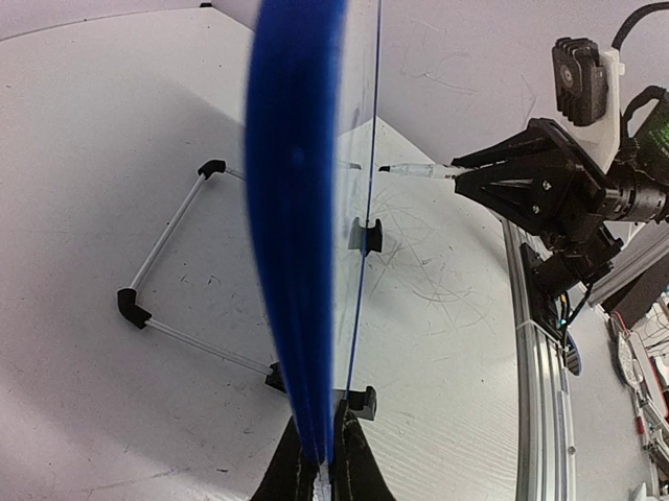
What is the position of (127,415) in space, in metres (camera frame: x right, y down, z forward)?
(-0.103, 0.089, 0.150)

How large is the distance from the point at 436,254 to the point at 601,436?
40.1 centimetres

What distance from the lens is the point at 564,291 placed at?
0.48m

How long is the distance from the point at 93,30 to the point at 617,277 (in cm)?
105.3

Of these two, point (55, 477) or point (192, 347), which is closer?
point (55, 477)

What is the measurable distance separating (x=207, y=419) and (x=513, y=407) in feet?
1.01

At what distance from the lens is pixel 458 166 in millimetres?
223

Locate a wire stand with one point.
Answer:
(170,227)

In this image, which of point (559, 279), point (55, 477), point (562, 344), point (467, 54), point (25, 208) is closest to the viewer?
point (55, 477)

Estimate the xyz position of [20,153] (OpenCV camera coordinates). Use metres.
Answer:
(-0.230, -0.068, 0.194)

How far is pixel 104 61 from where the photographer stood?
1.003 feet

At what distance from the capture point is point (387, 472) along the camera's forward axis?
0.20 metres

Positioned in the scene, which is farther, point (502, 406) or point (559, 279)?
point (559, 279)

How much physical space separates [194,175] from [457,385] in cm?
29.4

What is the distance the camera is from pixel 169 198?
25.1 cm

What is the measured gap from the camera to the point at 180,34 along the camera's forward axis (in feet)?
1.40

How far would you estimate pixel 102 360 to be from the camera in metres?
0.16

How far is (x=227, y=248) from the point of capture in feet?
0.83
